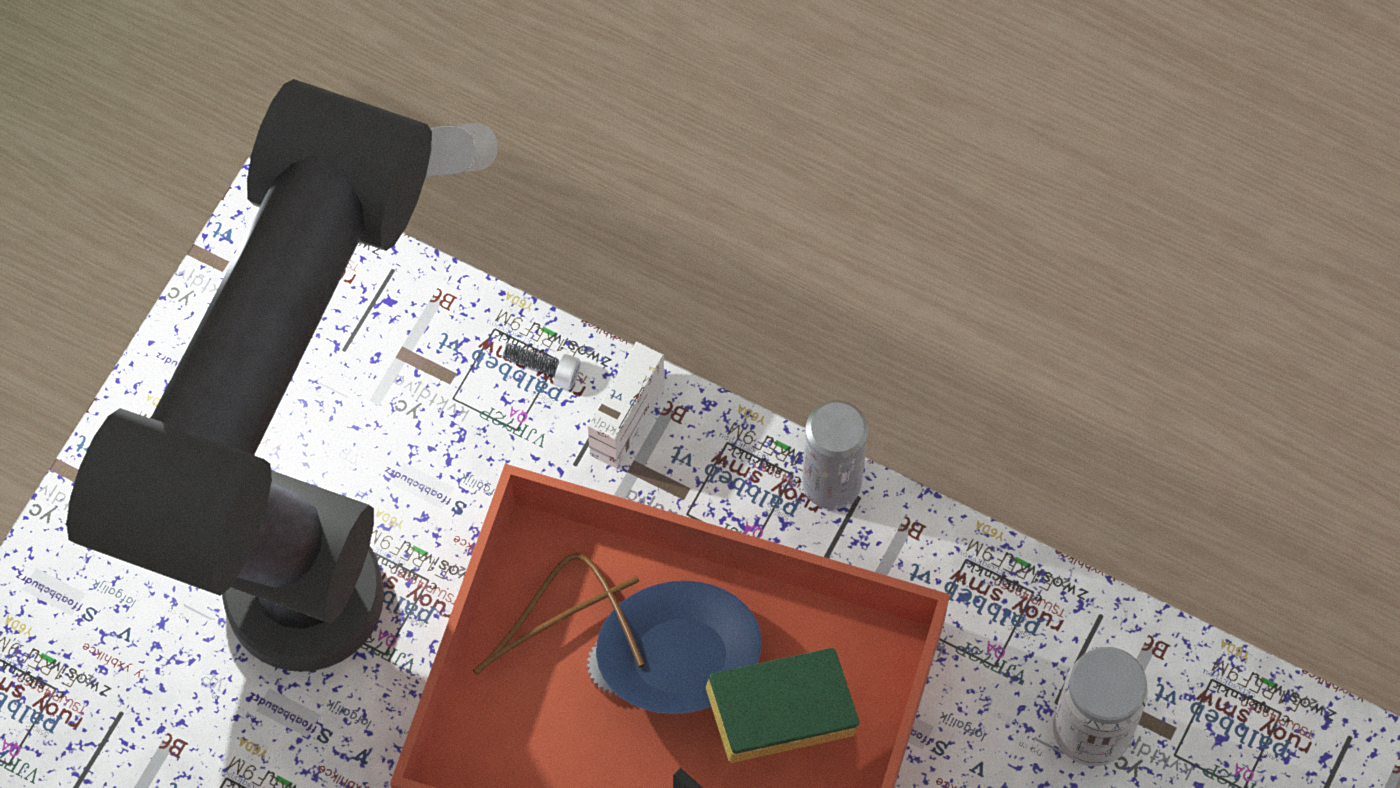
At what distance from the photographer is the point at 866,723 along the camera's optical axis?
118.86 inches

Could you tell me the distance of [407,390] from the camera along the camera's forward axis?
313.9 centimetres

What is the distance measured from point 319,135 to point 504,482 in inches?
16.85

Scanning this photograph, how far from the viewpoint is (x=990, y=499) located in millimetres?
3919

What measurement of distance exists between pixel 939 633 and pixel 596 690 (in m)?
0.300

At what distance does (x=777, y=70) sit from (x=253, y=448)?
1.656 m

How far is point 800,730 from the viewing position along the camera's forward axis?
2.932 meters

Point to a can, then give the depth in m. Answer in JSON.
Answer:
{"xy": [834, 454], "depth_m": 2.974}

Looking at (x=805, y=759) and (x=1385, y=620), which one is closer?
(x=805, y=759)

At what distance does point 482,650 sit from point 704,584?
0.659 ft

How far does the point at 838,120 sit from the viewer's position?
4.098 m

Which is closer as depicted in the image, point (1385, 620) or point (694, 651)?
point (694, 651)

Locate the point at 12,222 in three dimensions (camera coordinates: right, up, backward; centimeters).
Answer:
(-79.3, 19.8, -404.9)

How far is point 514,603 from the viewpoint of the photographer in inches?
120.48

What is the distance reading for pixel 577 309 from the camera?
4.007 meters

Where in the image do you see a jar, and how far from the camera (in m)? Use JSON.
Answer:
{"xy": [1100, 706], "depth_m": 2.890}

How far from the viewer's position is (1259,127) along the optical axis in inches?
161.22

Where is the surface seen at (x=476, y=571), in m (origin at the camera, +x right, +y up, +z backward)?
(-0.191, -0.152, -2.999)

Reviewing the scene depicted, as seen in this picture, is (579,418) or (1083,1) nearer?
(579,418)
